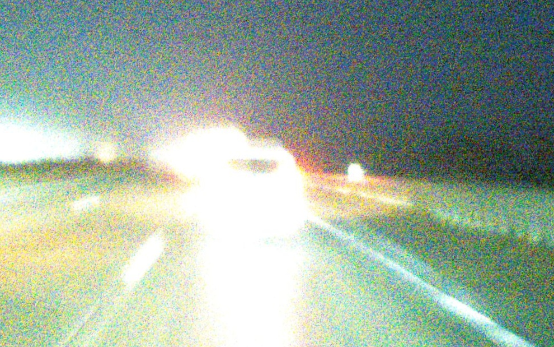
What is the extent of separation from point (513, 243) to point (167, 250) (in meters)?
6.70

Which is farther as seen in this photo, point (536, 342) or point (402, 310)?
point (402, 310)

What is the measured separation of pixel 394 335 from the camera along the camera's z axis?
8.34m

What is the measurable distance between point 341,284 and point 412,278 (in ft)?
4.31

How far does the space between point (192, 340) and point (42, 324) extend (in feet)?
5.47

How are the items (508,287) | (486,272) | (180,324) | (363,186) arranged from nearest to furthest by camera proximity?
(180,324), (508,287), (486,272), (363,186)

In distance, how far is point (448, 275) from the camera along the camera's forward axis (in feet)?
42.5

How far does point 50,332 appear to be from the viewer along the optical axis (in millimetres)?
8200

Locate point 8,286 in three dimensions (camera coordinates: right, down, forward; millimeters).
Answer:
(-3234, 1304, 10761)

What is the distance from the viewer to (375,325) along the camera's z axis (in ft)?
29.1

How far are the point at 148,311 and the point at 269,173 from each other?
21.8 ft

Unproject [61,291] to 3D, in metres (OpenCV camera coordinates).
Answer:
(-2.49, 1.30, 10.35)

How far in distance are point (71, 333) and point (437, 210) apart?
61.6 feet

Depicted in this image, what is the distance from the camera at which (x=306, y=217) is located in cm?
1592

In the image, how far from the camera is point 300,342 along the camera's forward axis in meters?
7.85

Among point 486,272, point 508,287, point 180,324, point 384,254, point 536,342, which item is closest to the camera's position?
point 536,342

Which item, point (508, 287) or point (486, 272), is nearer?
point (508, 287)

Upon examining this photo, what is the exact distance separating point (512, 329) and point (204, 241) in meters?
7.75

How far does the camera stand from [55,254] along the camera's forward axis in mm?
14931

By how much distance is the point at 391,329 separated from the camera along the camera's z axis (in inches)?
341

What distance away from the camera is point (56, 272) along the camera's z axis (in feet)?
40.7

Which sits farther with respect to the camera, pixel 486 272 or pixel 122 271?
pixel 486 272

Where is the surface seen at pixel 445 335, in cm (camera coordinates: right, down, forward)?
(152, 140, 833)
